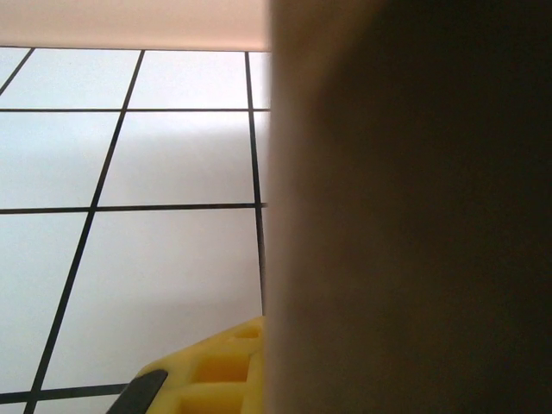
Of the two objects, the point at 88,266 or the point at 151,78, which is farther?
the point at 151,78

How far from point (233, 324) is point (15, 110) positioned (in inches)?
9.45

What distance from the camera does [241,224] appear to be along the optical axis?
0.204 metres

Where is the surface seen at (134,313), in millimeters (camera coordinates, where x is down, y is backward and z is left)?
(51, -166, 68)

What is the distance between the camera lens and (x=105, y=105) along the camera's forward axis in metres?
0.270

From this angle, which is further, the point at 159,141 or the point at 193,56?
the point at 193,56

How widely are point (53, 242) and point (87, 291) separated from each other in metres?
0.040

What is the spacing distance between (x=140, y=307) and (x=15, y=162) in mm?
143

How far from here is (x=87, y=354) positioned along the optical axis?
6.02 inches

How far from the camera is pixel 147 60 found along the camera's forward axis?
316mm

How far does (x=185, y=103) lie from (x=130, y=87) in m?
0.053

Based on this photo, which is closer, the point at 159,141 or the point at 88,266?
the point at 88,266

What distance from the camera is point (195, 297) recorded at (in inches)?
6.82

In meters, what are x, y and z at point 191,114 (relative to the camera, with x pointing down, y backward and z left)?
(-0.075, -0.269, 0.065)

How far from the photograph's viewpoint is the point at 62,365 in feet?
0.490

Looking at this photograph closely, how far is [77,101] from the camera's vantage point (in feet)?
0.888

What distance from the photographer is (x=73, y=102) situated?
0.269m

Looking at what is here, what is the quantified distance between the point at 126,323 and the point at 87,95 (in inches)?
8.02

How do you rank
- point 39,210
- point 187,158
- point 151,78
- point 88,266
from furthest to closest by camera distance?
point 151,78
point 187,158
point 39,210
point 88,266

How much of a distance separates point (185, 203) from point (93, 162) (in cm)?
7.4

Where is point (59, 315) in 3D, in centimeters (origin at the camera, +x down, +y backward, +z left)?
(5.1, -16.3, 10.4)

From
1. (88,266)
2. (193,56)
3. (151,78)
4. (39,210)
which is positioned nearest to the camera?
(88,266)

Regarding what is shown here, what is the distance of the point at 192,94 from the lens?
0.286 meters
